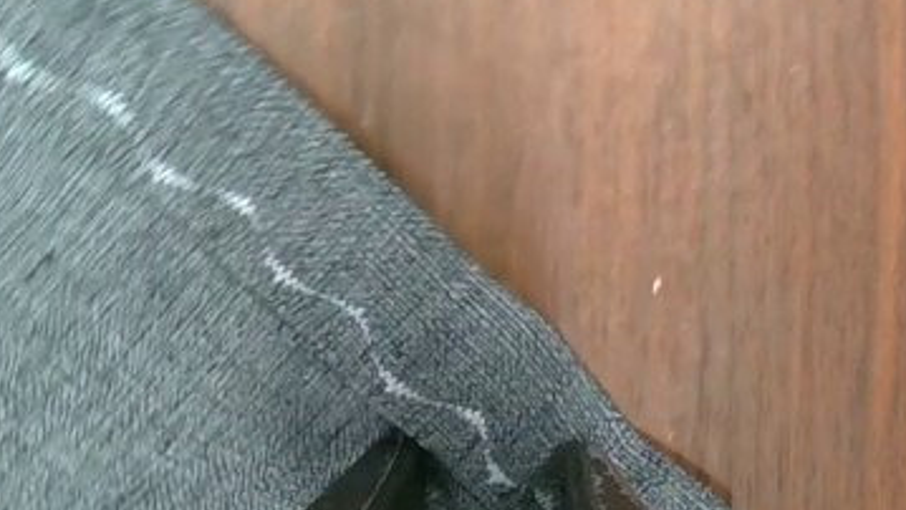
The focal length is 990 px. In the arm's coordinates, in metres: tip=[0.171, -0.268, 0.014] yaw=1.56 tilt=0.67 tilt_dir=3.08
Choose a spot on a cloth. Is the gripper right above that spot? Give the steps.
Cloth: at (71, 296)
Where the gripper would land: (491, 461)
Gap right in the image ≈ -0.059 m
Gap up in the image ≈ 0.025 m
Image right, in the arm's axes = (cos(yaw), sin(yaw)) = (cos(1.56), sin(1.56)) = (0.011, 1.000)
Image up, in the arm's axes = (-sin(yaw), cos(yaw)) = (-1.000, 0.011)
Move = gap right × image right + gap up × image up = -0.059 × (0.011, 1.000) + 0.025 × (-1.000, 0.011) = (-0.026, -0.059) m
Target = tip + move = (0.171, -0.268) + (-0.026, -0.059) = (0.145, -0.327) m
Length of the move = √((-0.026)² + (-0.059)²) = 0.064 m
Lined up (within 0.02 m)? 0.064 ≥ 0.02, so no
